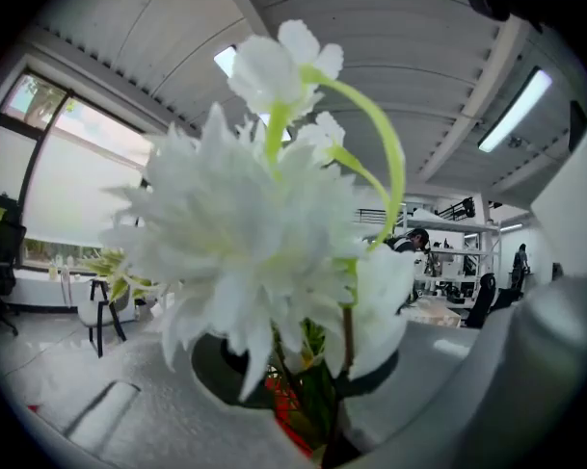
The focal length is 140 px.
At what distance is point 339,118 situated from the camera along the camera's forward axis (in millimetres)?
1514

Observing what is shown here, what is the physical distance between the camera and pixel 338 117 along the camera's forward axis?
4.913ft

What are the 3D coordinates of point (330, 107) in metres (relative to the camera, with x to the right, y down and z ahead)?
(0.438, -1.515, 1.366)

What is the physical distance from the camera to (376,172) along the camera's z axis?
2480 millimetres

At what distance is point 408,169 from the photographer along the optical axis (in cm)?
219.5

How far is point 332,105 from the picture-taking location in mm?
1329

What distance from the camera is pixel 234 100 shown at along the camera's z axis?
52.93 inches

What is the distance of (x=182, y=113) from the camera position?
1443 mm

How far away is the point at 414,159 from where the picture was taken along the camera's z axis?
6.130 ft

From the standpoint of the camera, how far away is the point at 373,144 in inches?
72.59
